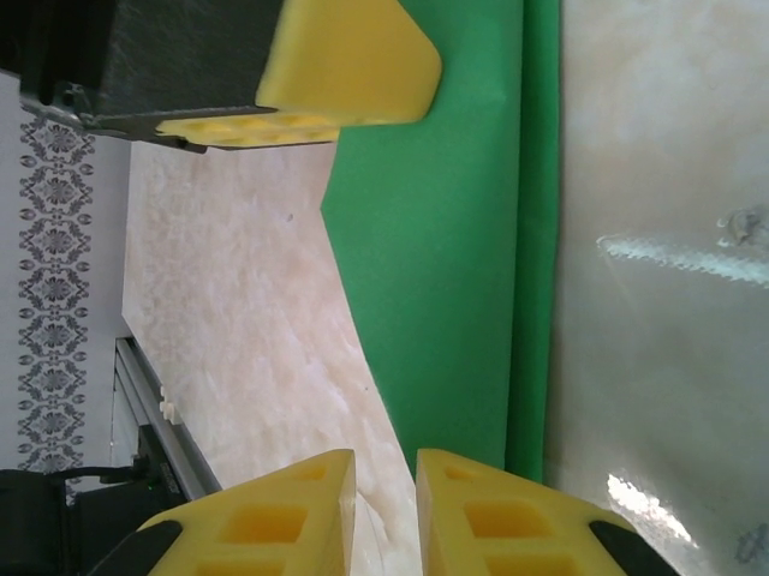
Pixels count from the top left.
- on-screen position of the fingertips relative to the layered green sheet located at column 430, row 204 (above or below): below
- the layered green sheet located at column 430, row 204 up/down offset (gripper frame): 2in up
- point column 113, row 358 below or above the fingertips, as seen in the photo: above
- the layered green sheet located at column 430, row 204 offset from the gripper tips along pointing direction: 1in
